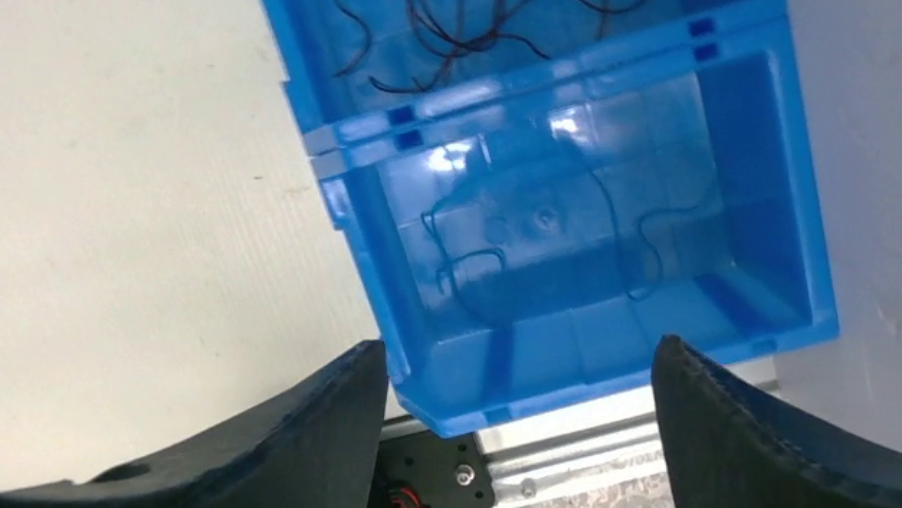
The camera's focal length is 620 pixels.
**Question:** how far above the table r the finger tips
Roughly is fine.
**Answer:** 258 mm.

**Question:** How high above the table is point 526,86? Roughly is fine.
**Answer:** 113 mm.

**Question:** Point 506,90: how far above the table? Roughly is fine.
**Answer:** 112 mm.

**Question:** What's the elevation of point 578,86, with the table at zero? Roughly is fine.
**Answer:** 112 mm.

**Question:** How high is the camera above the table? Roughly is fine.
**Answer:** 398 mm.

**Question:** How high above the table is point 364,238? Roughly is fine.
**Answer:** 57 mm.

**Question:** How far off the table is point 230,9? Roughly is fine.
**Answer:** 0 mm.

